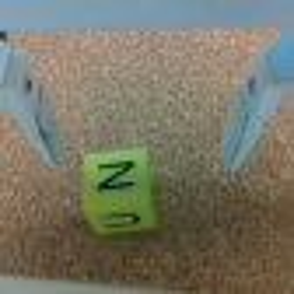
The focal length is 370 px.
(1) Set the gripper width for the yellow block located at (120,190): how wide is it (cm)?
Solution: about 3.5 cm
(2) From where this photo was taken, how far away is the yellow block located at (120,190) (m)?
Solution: about 0.190 m
